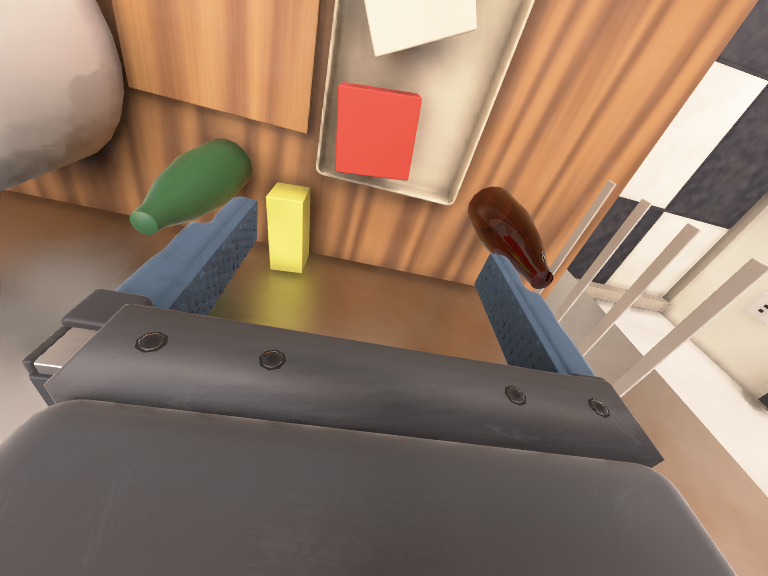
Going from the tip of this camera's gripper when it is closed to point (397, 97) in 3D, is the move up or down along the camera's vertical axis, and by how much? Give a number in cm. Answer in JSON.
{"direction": "up", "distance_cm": 18.3}

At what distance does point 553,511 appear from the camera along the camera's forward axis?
4.8 cm

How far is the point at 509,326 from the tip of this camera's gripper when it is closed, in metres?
0.07

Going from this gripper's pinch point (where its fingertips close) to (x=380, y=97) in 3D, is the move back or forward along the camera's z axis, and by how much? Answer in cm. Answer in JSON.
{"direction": "forward", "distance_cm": 18.0}

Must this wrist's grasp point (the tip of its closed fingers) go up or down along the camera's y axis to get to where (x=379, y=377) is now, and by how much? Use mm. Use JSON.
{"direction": "down", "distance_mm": 38}

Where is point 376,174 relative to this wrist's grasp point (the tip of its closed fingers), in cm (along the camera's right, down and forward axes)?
(-0.5, -11.8, 22.8)

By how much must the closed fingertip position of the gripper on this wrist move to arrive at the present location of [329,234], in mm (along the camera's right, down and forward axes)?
(-87, -69, 369)

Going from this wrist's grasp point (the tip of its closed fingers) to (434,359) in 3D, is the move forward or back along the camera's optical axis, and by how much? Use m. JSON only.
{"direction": "back", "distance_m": 0.083}

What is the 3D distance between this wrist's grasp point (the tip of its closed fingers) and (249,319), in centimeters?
30.9

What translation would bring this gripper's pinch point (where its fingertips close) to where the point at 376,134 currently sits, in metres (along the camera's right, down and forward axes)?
(-0.005, -0.154, 0.202)

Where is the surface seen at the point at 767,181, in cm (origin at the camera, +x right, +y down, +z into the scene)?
(162.5, -45.1, 131.9)

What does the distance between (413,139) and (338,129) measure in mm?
86

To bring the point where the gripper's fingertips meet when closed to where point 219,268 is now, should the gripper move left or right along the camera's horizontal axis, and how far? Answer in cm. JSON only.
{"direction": "left", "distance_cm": 5.3}

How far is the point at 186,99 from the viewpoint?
39.3 cm

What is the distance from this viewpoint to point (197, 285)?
9.2 centimetres

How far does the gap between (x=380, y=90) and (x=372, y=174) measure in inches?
3.43

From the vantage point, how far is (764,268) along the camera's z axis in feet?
0.61

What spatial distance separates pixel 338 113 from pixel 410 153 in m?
0.09

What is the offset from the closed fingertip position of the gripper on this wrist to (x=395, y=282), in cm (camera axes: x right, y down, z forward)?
(2.4, 1.1, 40.1)

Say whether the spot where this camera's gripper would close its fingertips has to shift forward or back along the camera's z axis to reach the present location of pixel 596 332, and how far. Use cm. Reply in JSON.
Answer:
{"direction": "forward", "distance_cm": 14.0}
